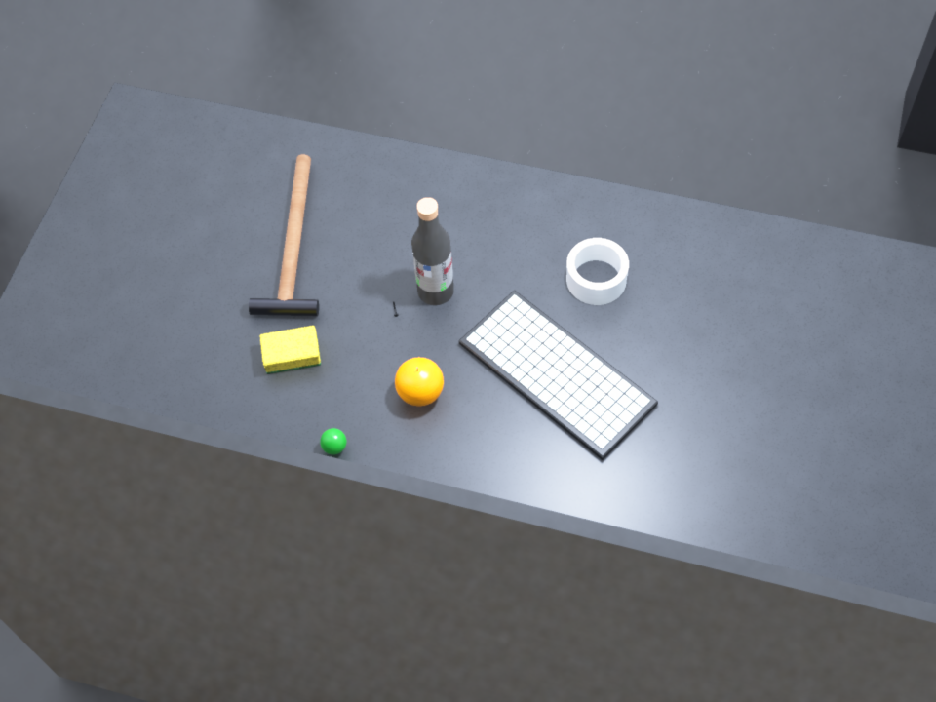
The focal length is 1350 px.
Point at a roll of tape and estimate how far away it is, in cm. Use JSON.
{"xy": [601, 253], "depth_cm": 220.3}
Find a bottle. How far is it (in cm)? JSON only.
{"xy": [432, 255], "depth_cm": 206.6}
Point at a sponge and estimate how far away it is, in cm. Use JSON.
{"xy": [290, 350], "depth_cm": 211.7}
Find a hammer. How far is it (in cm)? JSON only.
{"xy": [291, 255], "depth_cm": 221.5}
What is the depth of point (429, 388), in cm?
204.7
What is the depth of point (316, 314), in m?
2.17
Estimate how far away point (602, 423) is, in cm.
205.2
